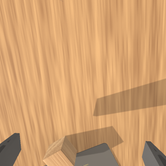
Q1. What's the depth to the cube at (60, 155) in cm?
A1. 13.2 centimeters

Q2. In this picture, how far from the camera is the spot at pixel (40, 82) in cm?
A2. 13.6 centimeters

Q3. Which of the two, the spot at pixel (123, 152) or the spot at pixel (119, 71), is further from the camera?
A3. the spot at pixel (123, 152)

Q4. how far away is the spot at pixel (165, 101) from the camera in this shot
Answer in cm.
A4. 13.1 centimeters

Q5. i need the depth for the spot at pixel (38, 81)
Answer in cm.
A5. 13.6 centimeters

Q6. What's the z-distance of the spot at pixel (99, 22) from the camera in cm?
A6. 11.8 centimeters

